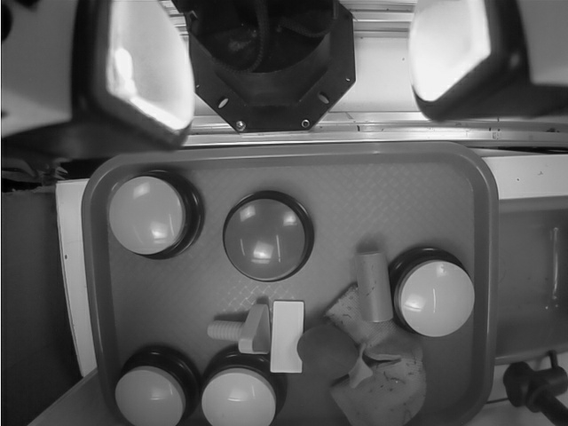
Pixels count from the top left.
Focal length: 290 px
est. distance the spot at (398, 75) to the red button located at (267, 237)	198 millimetres
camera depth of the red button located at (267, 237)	258 millimetres
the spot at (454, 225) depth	283 millimetres
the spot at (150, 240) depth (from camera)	260 millimetres
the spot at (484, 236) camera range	276 millimetres
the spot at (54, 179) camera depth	296 millimetres
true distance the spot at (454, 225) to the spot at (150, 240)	288 millimetres
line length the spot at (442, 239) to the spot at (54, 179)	409 millimetres
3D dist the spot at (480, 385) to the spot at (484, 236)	154 millimetres
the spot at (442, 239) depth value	284 millimetres
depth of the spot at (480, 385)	279 millimetres
